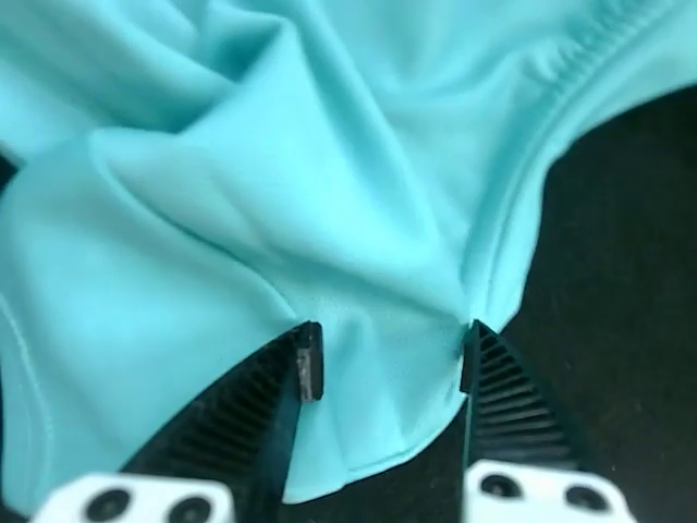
Euclidean pixel x=346, y=330–pixel x=566, y=108 (cm) = 8.6
sensor-to-pixel x=566, y=108 distance (cm) = 13.4
real distance pixel x=436, y=203 to pixel x=209, y=98 (cm) = 6.8
pixel x=346, y=330 distance to camera (cm) = 14.1
pixel x=436, y=203 depth estimate (cm) = 14.2
depth reading for pixel x=190, y=95 (cm) = 13.0
sensor-to-pixel x=440, y=245 distance (cm) = 14.0
pixel x=31, y=140 distance to camera (cm) = 13.0
